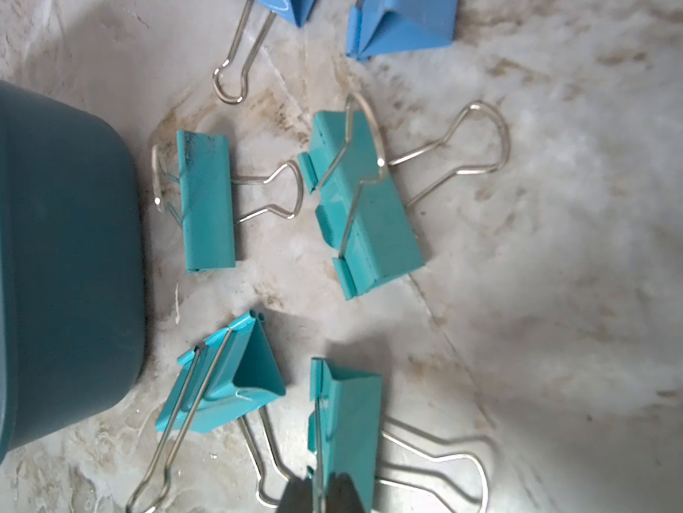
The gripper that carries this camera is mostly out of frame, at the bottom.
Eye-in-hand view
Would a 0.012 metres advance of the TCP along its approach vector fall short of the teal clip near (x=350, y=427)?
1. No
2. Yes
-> 2
